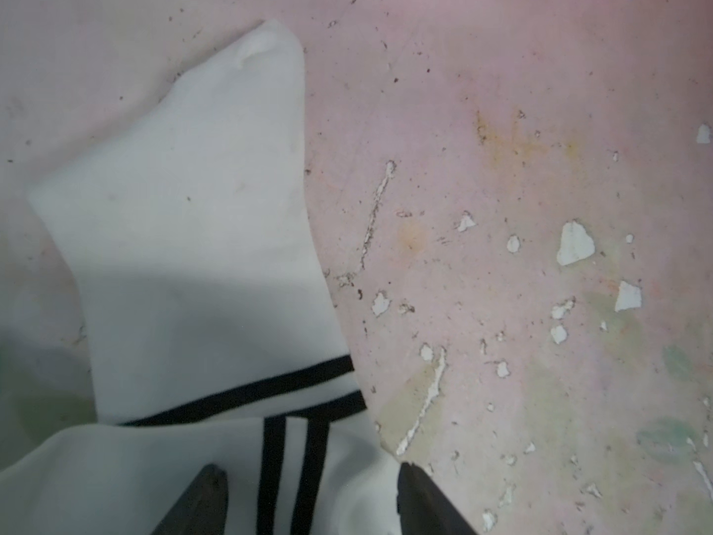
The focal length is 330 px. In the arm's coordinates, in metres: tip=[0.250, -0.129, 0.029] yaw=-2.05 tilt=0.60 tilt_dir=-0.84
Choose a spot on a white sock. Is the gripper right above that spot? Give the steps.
White sock: at (184, 193)
Where the gripper would land: (308, 457)
Error right in the picture ~ -0.040 m
Error up in the picture ~ 0.076 m
Picture right, in the arm's axes = (cos(yaw), sin(yaw)) = (cos(-2.05), sin(-2.05)) = (-0.461, -0.887)
Picture up, in the arm's axes = (-sin(yaw), cos(yaw)) = (0.887, -0.461)
Move = error right * picture right + error up * picture up = -0.040 * (-0.461, -0.887) + 0.076 * (0.887, -0.461) = (0.086, 0.000) m
New position = tip + move = (0.250, -0.129) + (0.086, 0.000) = (0.336, -0.129) m
Distance to move = sqrt(0.086**2 + 0.000**2) = 0.086 m
Lined up (within 0.02 m)? 0.086 >= 0.02, so no
